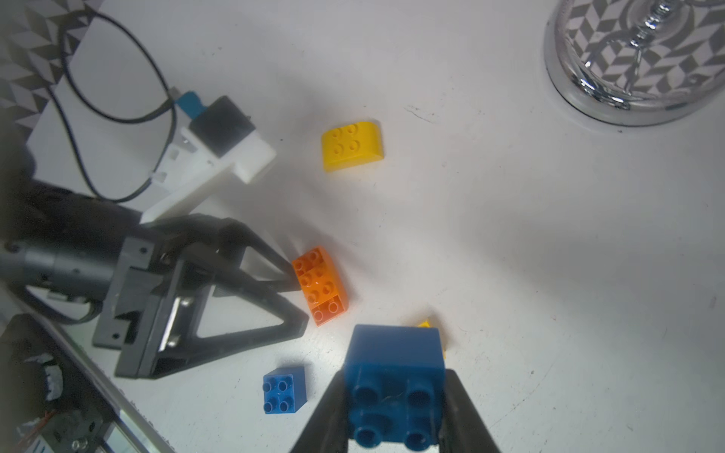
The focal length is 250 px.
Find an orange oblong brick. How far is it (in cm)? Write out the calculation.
Position in the image: (320, 286)
Edge pixels: (303, 292), (340, 276)
Span in the image = sqrt((340 - 303)^2 + (292 - 276)^2) = 40 px
Actual span: about 3.6 cm
Distance = focal length * actual span / span in the image = 250 * 3.6 / 40 = 22.5 cm
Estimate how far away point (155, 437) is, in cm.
26.7
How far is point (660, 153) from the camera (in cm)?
19.6
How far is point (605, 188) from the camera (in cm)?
20.1
